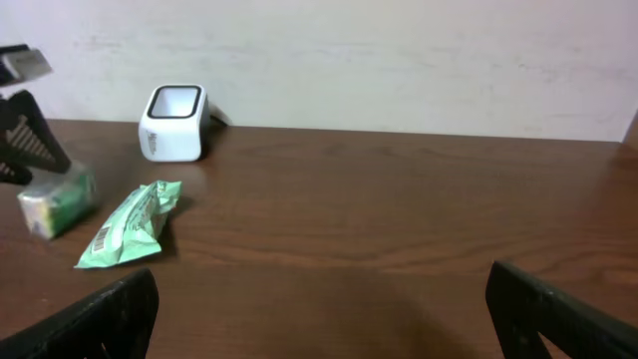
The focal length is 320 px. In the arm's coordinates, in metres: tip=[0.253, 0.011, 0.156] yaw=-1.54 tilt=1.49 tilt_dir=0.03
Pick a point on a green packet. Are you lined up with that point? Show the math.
Green packet: at (125, 240)
Where the gripper would land if lowered vertically: below the image
Gap right in the image ≈ -0.177 m
Gap up in the image ≈ 0.164 m
Image right, in the arm's axes = (cos(yaw), sin(yaw)) = (cos(-1.54), sin(-1.54)) = (0.031, -1.000)
Image up, in the arm's axes = (-sin(yaw), cos(yaw)) = (1.000, 0.031)
Move = gap right × image right + gap up × image up = -0.177 × (0.031, -1.000) + 0.164 × (1.000, 0.031) = (0.159, 0.182) m
New position = tip + move = (0.253, 0.011) + (0.159, 0.182) = (0.412, 0.193) m
Length of the move = √(0.159² + 0.182²) = 0.242 m
Lined up (within 0.02 m)? 0.242 ≥ 0.02, so no
